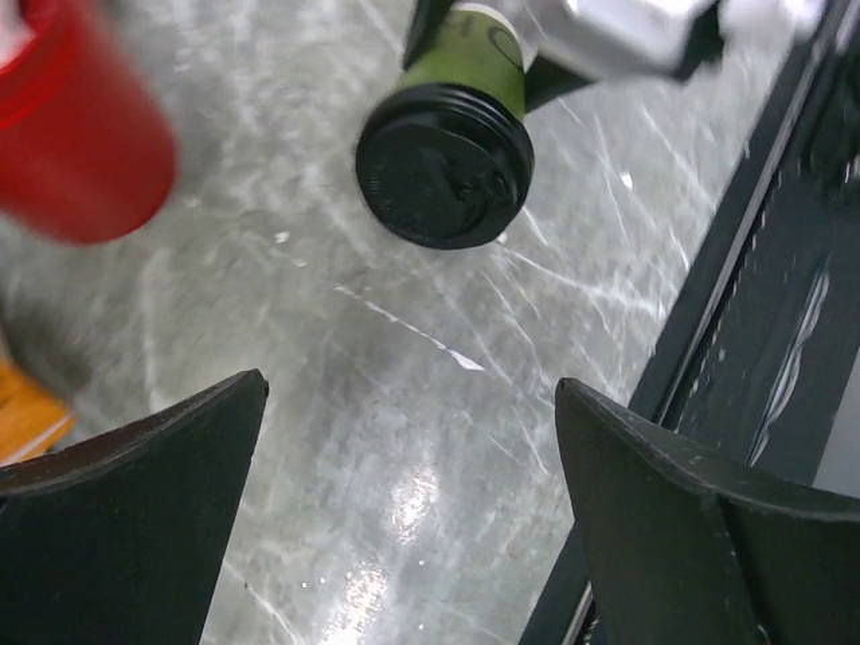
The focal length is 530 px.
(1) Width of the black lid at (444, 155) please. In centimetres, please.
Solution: 7.8 centimetres
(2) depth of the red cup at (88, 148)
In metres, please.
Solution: 0.225 metres
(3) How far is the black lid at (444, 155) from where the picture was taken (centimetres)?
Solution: 23.0 centimetres
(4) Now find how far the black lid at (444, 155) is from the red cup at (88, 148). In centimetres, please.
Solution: 15.4 centimetres
